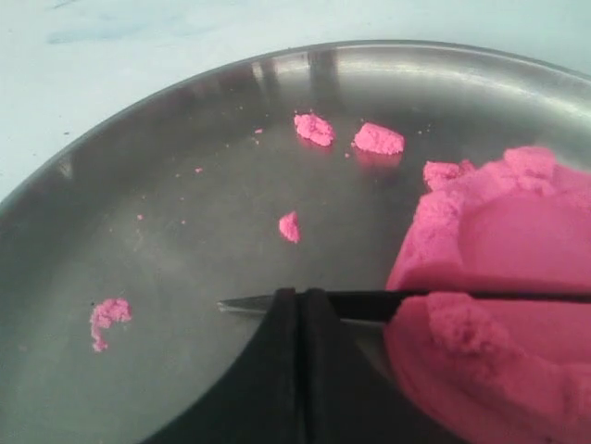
Compute the depth of the spot at pixel (x=156, y=296) in camera coordinates.
(a) 125 millimeters
(b) 62 millimeters
(c) 16 millimeters
(d) 31 millimeters
a
Please estimate how far the black knife at (x=370, y=305) lies from the spot at pixel (x=278, y=124).
(a) 72 millimeters
(b) 109 millimeters
a
Need depth of the spot at pixel (x=278, y=124) from the camera.
(a) 72 millimeters
(b) 154 millimeters
b
How much extra depth does the spot at pixel (x=171, y=244) have over the black knife at (x=370, y=305)?
21 millimeters
farther from camera: the spot at pixel (x=140, y=326) or the spot at pixel (x=317, y=355)?
(a) the spot at pixel (x=140, y=326)
(b) the spot at pixel (x=317, y=355)
a
What's the depth to the spot at pixel (x=78, y=382)?
(a) 376 millimeters
(b) 113 millimeters
(c) 687 millimeters
(d) 206 millimeters
b
Tell me how far into the scene the spot at pixel (x=201, y=285) sits, measured from the camera.
(a) 127 millimeters
(b) 236 millimeters
(c) 68 millimeters
(d) 439 millimeters
a
